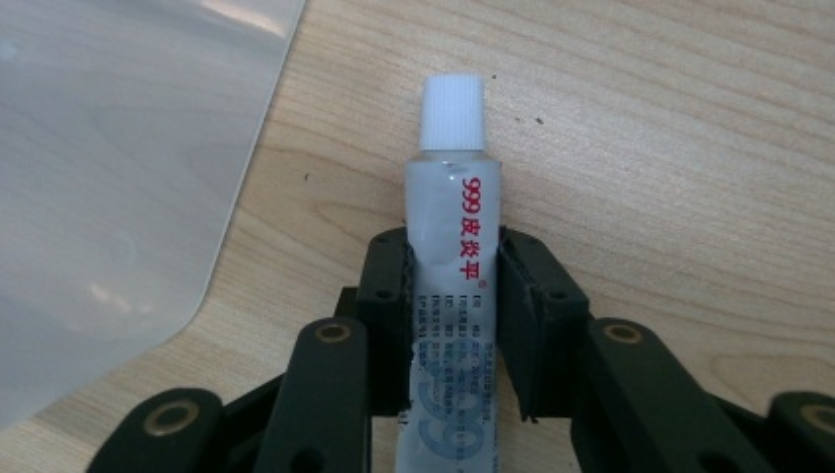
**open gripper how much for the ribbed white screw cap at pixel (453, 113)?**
0.5 inches

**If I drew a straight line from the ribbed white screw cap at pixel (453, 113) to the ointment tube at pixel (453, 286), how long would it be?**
1.3 inches

